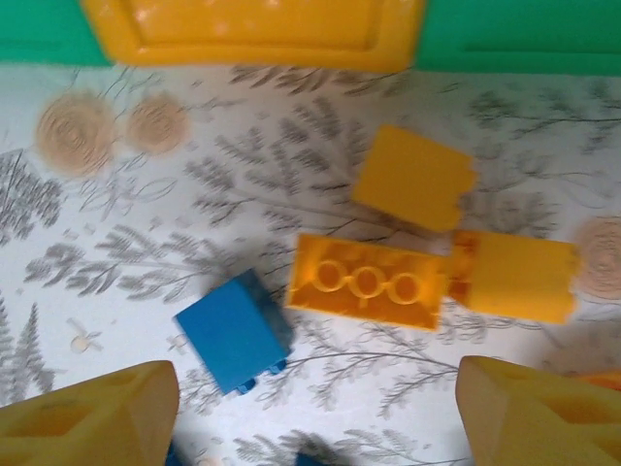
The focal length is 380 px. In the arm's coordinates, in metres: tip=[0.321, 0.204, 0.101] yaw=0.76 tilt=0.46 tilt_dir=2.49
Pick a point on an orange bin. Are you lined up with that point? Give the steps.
Orange bin: pixel (253, 33)
Spot straight below the gripper: (328, 321)
Gap right in the image ≈ -0.025 m
Gap up in the image ≈ 0.113 m
Image right, in the arm's axes = (cos(yaw), sin(yaw)) = (cos(0.76), sin(0.76)) = (0.725, 0.689)
Image up, in the arm's axes = (-sin(yaw), cos(yaw)) = (-0.689, 0.725)
Move = gap right · image right + gap up · image up = -0.025 · (0.725, 0.689) + 0.113 · (-0.689, 0.725) = (-0.096, 0.065) m
Target = tip + move = (0.321, 0.204) + (-0.096, 0.065) = (0.225, 0.269) m
Distance to move = √((-0.096)² + 0.065²) = 0.116 m
Lined up (within 0.02 m)? 0.116 ≥ 0.02, so no
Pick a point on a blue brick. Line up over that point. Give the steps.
Blue brick: pixel (233, 330)
Spot straight below the gripper: (328, 321)
Gap right in the image ≈ -0.038 m
Gap up in the image ≈ -0.002 m
Image right, in the arm's axes = (cos(yaw), sin(yaw)) = (cos(0.76), sin(0.76)) = (0.725, 0.689)
Image up, in the arm's axes = (-sin(yaw), cos(yaw)) = (-0.689, 0.725)
Move = gap right · image right + gap up · image up = -0.038 · (0.725, 0.689) + (-0.002) · (-0.689, 0.725) = (-0.026, -0.028) m
Target = tip + move = (0.321, 0.204) + (-0.026, -0.028) = (0.295, 0.176) m
Distance to move = √((-0.026)² + (-0.028)²) = 0.038 m
Lined up before moving (within 0.02 m)? 0.038 ≥ 0.02, so no
